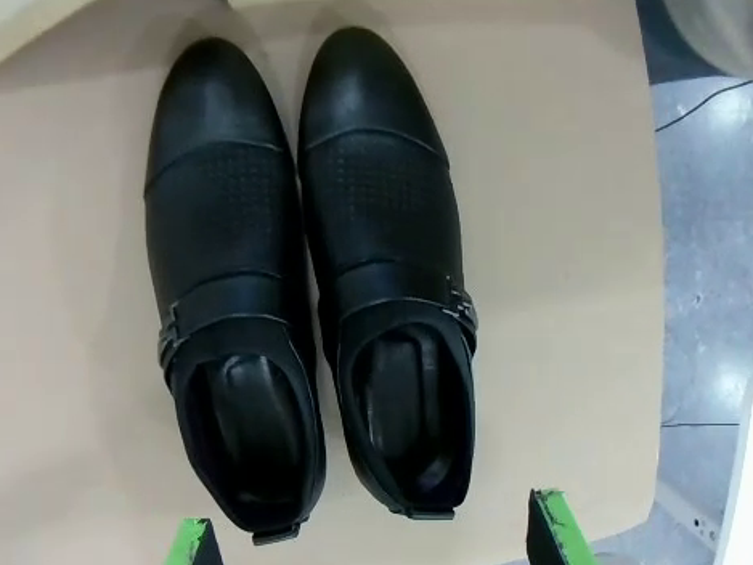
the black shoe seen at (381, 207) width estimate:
7.7 centimeters
